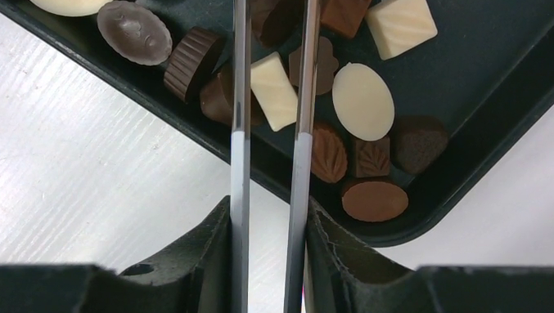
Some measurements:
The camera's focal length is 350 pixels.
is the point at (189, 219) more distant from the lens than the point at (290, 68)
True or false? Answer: true
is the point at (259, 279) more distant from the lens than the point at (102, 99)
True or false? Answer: true
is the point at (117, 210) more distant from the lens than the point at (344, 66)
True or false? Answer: true
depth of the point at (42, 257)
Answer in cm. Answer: 21.7 cm
